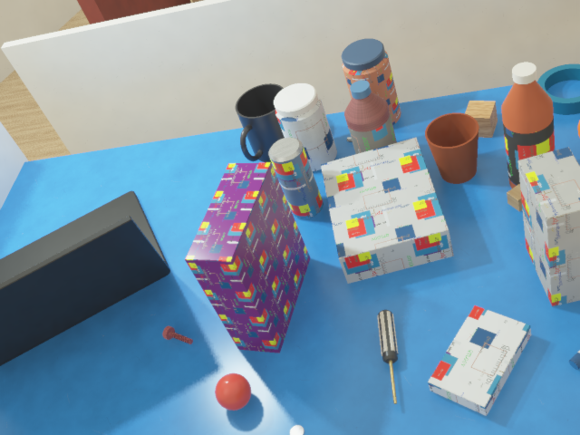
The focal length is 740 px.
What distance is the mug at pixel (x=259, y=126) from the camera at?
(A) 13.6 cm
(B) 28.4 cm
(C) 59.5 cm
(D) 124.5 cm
(D) 124.5 cm
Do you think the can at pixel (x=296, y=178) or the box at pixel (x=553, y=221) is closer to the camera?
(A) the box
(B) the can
(A) the box
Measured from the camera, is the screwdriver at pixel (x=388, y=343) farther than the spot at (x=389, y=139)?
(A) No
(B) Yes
(A) No
